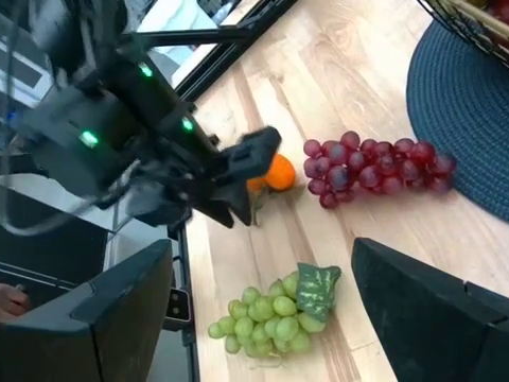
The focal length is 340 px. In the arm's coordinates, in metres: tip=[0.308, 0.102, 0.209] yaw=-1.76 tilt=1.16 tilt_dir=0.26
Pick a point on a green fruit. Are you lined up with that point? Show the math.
Green fruit: pixel (313, 325)
Where the gripper would land if it went straight down: (467, 348)
Error right in the image ≈ -0.099 m
Error up in the image ≈ 0.027 m
Image right, in the arm's axes = (cos(yaw), sin(yaw)) = (cos(-1.76), sin(-1.76)) = (-0.188, -0.982)
Image up, in the arm's axes = (-sin(yaw), cos(yaw)) = (0.982, -0.188)
Move = error right · image right + error up · image up = -0.099 · (-0.188, -0.982) + 0.027 · (0.982, -0.188) = (0.045, 0.092) m
Goal = tip + move = (0.308, 0.102) + (0.045, 0.092) = (0.353, 0.194) m
Length of the move = √(0.045² + 0.092²) = 0.102 m
Lined up (within 0.02 m)? 0.102 ≥ 0.02, so no
